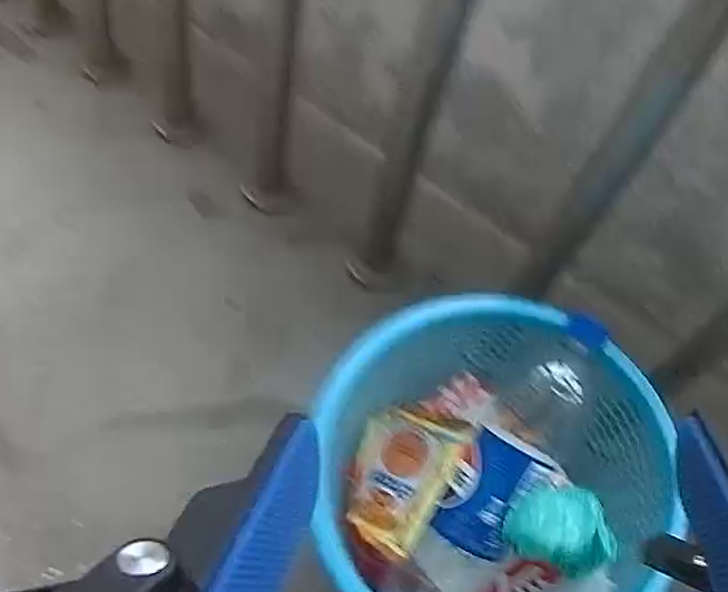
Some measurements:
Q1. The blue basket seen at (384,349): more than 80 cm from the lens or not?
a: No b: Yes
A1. a

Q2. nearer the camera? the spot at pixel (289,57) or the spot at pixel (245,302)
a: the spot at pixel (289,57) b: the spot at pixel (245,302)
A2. a

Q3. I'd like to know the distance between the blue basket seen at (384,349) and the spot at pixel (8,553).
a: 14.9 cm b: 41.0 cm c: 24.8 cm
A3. b

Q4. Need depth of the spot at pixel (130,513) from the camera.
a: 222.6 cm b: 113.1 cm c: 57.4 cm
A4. c

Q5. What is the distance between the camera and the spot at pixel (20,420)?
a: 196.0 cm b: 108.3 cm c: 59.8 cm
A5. c

